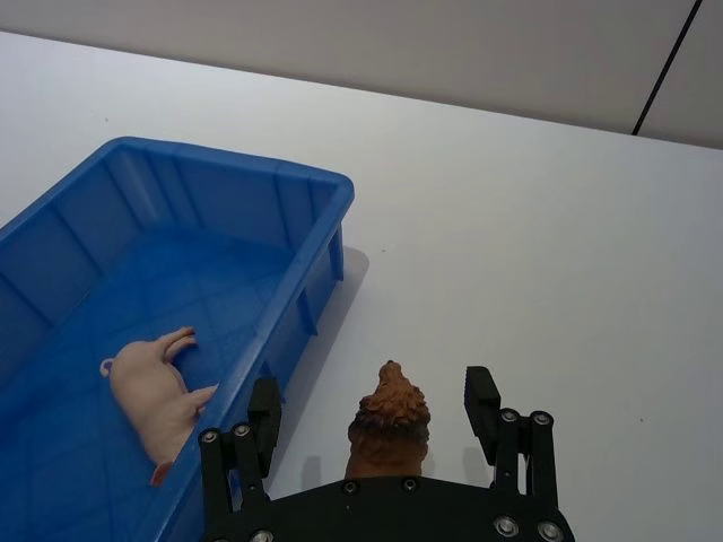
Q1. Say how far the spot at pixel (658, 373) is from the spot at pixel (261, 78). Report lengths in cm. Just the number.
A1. 47.0

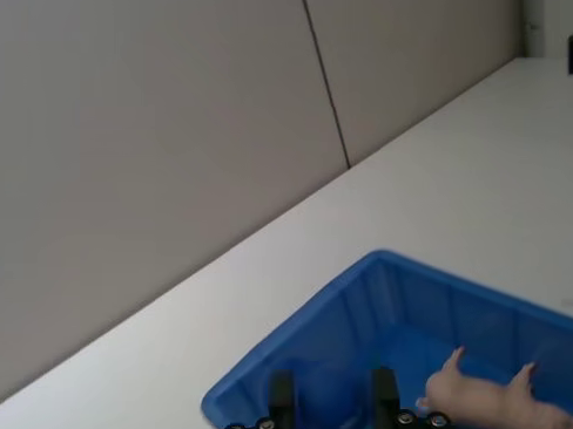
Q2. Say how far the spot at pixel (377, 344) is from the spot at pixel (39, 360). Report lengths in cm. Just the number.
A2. 33.9

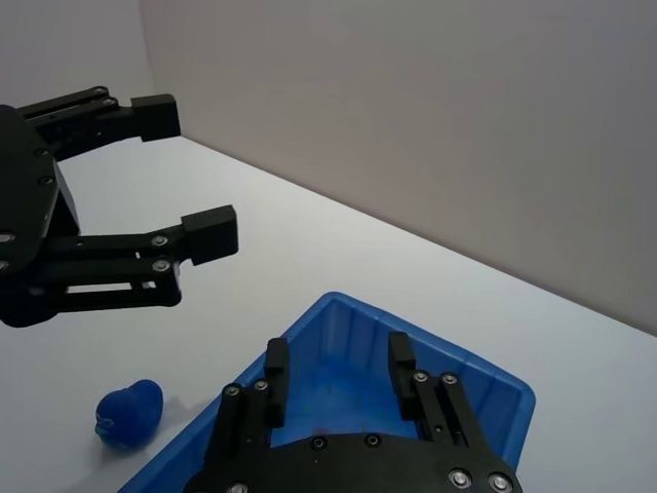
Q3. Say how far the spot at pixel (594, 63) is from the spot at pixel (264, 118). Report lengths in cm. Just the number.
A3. 45.6

